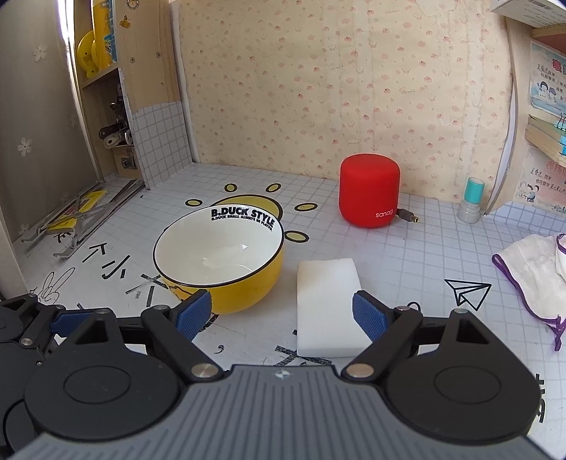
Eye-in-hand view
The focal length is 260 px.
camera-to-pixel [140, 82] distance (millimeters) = 381
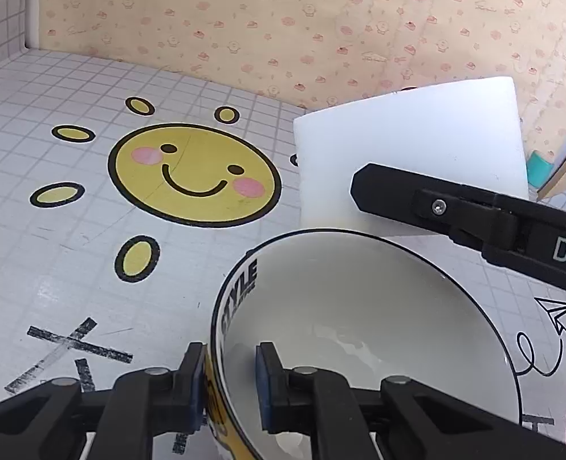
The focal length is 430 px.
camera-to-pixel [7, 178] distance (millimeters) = 220
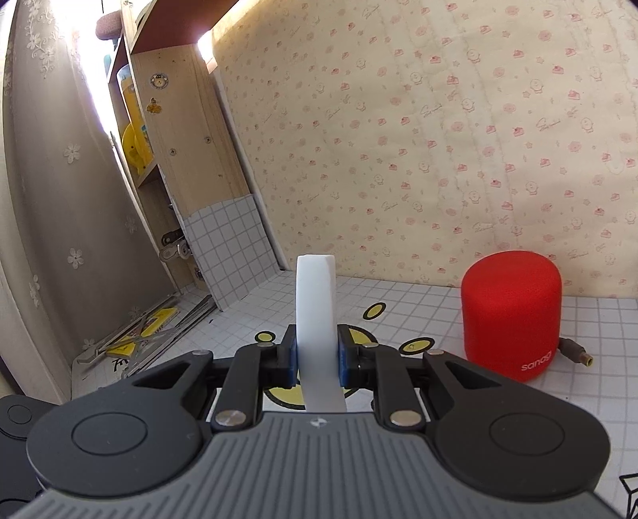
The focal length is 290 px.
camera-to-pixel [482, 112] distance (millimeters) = 208
